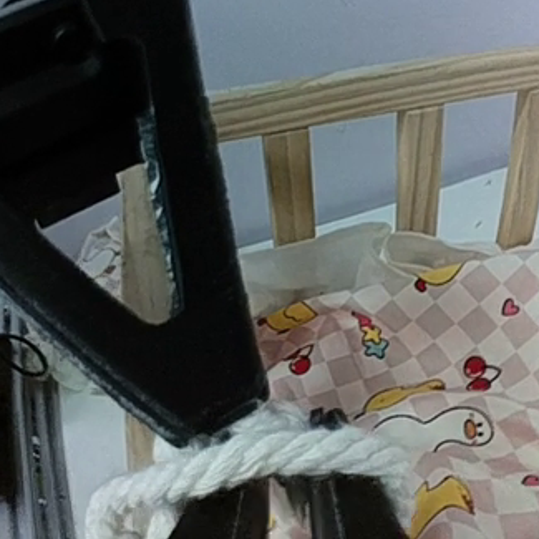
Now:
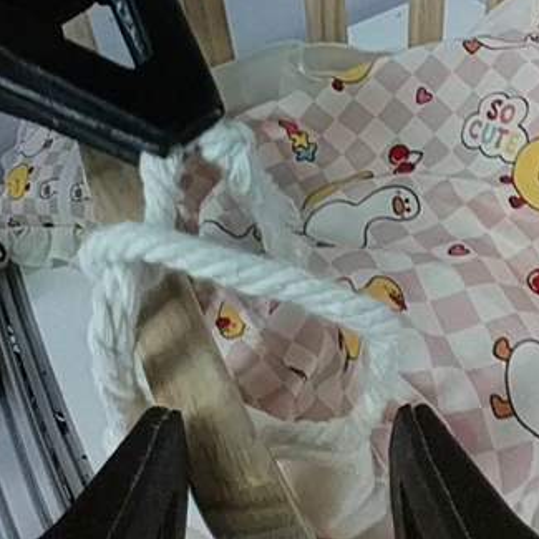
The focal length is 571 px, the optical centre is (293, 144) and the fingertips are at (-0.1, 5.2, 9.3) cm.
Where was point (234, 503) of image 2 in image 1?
out of view
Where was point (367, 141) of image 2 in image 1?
[443, 347]
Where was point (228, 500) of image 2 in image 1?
out of view
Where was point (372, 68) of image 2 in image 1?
[459, 272]
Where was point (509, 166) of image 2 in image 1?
out of view
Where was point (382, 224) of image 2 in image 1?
[451, 447]
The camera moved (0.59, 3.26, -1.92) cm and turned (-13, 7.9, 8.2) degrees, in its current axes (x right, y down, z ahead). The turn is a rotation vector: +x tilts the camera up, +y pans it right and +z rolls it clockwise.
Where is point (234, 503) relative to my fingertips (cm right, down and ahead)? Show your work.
Same point in image 1: out of view, so can't triangulate
Depth by eye ≈ 9.1 cm
Right of the camera ≈ -1.1 cm
Down from the camera ≈ 6.7 cm
From the fingertips = (right, down, depth) − fingertips = (-1.1, 6.7, 9.1) − (-0.1, 5.2, 9.3) = (-1.0, 1.5, -0.2) cm
Would the fingertips close on that exact spot? maybe
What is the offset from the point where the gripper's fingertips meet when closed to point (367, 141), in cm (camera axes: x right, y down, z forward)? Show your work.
Same point in image 1: (443, 347)
Lens distortion: too large to triangulate
Depth by eye ≈ 32.7 cm
Right of the camera = (x − centre x) × depth / focal length = (367 − 293) × 32.7 / 571 = 4.2 cm
Down from the camera = (y − centre y) × depth / focal length = (141 − 144) × 32.7 / 571 = -0.2 cm
From the fingertips = (right, down, depth) − fingertips = (4.2, -0.2, 32.7) − (-0.1, 5.2, 9.3) = (4.3, -5.4, 23.4) cm
Would the fingertips close on that exact spot? no
